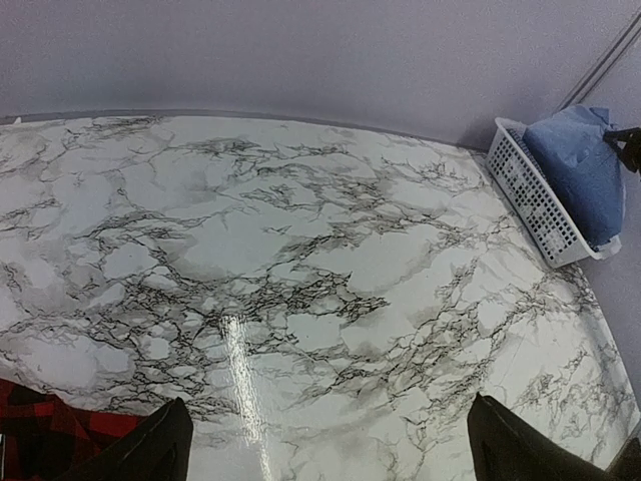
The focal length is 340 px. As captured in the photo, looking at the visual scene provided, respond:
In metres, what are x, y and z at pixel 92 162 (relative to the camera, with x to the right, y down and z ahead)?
(-0.297, -0.107, 0.349)

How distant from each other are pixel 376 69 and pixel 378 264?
32.3cm

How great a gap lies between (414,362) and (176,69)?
0.496 metres

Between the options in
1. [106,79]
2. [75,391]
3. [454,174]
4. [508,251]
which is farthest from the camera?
[454,174]

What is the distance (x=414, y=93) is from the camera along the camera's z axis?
22.02 inches

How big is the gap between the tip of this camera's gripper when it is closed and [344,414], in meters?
0.233

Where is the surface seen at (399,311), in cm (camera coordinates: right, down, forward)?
(8.5, 7.5, 38.7)

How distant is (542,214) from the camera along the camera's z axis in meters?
0.544

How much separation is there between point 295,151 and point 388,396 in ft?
1.146

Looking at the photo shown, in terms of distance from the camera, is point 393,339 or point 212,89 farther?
point 212,89

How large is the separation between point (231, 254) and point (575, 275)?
684mm

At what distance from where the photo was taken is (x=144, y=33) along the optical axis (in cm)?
34.1

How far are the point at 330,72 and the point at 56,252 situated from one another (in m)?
0.454

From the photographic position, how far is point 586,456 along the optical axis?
1.149ft

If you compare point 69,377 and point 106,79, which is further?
point 106,79

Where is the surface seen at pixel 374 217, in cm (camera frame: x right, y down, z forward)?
(6.4, -4.0, 45.8)

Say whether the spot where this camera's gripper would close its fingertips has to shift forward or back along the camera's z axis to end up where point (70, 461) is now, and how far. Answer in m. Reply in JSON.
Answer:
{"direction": "forward", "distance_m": 0.070}

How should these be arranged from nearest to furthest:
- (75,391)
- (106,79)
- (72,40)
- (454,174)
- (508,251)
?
(75,391)
(72,40)
(106,79)
(508,251)
(454,174)

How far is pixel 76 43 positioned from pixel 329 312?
0.484 m

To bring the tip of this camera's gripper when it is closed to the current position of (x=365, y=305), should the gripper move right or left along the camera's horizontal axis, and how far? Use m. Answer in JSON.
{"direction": "right", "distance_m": 0.042}

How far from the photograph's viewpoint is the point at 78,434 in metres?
0.180

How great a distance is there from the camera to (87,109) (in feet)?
1.303

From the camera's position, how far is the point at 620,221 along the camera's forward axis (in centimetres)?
48.0

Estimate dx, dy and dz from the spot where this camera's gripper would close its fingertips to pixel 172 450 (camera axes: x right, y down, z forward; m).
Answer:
(-0.046, 0.006, -0.013)

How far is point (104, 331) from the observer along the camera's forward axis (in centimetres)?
26.1

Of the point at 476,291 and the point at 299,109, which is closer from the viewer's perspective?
the point at 476,291

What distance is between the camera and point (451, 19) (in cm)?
43.5
